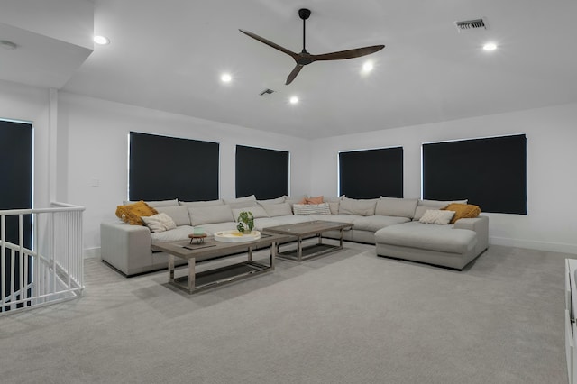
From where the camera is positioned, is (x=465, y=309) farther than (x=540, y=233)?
No

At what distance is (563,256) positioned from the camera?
15.1 ft

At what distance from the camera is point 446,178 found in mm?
6148

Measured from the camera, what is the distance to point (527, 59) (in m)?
3.69

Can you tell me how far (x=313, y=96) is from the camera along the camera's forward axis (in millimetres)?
5281

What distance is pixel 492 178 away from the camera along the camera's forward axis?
18.4 ft

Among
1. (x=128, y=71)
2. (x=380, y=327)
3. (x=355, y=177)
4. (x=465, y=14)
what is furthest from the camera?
(x=355, y=177)

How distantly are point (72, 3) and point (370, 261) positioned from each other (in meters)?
4.52

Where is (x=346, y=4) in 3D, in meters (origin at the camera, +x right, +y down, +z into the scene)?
(0.55, -1.76, 2.76)

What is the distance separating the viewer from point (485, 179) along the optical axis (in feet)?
18.6

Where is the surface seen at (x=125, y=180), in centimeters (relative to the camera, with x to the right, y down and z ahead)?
(-274, -19, 494)

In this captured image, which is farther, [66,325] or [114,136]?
[114,136]

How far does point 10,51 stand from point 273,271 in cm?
364

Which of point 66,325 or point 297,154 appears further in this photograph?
point 297,154

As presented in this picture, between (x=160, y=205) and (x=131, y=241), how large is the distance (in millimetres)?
1353

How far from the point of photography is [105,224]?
4.13 m

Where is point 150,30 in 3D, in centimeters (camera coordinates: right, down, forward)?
(-145, -169, 307)

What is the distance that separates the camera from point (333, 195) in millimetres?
8023

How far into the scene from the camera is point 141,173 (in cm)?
511

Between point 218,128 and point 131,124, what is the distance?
5.67 ft

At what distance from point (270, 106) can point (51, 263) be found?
409 centimetres

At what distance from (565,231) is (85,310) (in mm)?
6825

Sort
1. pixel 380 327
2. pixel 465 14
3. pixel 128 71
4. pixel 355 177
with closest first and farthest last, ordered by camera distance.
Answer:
pixel 380 327
pixel 465 14
pixel 128 71
pixel 355 177
